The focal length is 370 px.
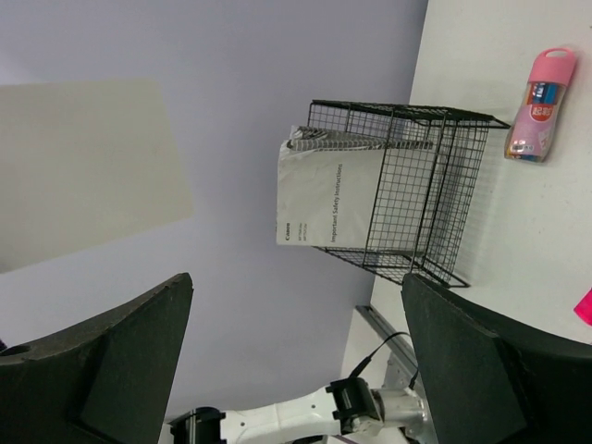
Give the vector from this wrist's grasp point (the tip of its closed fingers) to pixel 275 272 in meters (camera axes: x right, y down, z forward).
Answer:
(-0.057, 0.087, 0.696)

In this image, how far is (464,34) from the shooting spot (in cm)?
60.8

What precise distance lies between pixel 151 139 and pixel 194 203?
0.291m

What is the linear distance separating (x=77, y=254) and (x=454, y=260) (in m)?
0.718

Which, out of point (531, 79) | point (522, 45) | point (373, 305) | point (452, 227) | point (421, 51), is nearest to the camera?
point (531, 79)

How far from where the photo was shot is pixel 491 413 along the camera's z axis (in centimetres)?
8.0

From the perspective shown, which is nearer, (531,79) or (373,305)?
(531,79)

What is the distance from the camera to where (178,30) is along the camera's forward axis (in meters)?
0.667

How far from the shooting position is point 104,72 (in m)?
0.656

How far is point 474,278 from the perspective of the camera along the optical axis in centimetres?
55.4

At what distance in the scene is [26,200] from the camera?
392 mm

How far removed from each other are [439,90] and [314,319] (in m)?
0.584

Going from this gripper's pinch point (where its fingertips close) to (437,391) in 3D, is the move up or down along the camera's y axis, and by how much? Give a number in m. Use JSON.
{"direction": "down", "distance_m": 0.028}

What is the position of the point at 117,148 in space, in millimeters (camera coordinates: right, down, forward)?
(-227, -94, 447)

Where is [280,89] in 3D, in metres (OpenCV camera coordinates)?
(-0.041, -0.277, 0.742)

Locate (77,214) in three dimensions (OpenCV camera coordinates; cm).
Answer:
(-26.7, -1.3, 43.0)

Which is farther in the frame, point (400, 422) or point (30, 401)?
point (400, 422)

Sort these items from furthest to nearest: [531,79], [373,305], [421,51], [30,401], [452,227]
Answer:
1. [373,305]
2. [421,51]
3. [452,227]
4. [531,79]
5. [30,401]

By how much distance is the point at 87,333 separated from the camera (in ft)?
0.280

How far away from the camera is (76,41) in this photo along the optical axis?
633 mm

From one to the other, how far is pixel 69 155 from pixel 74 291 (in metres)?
0.448

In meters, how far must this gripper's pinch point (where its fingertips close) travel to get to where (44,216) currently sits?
0.389

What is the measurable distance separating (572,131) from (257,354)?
763 millimetres

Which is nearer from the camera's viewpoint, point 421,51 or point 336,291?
point 421,51

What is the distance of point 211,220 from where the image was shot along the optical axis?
30.55 inches

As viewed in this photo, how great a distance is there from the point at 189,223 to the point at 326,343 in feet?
1.520

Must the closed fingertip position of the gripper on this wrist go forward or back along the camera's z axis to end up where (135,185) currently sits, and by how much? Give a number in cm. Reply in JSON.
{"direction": "forward", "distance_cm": 32.0}
